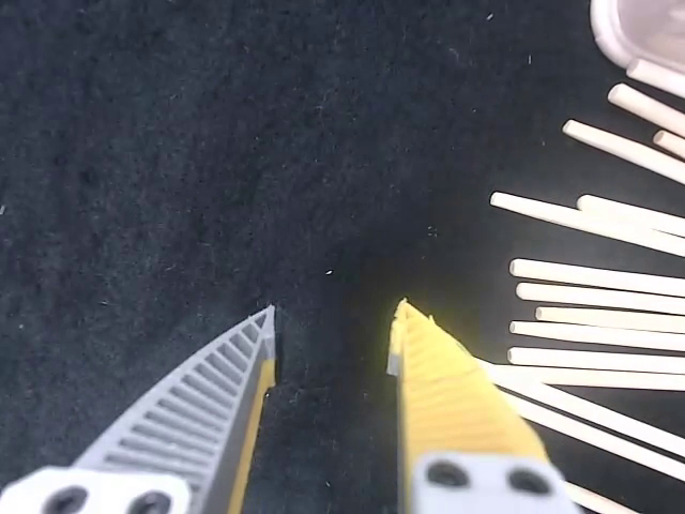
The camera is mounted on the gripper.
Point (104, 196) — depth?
14.8 centimetres
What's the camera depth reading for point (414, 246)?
15.3 centimetres
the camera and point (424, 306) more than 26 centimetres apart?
no
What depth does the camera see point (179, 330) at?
15.3 centimetres
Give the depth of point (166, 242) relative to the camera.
15.0 centimetres
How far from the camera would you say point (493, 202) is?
15.2 centimetres
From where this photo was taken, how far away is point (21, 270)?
14.9 centimetres
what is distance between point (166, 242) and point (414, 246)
7.7 centimetres
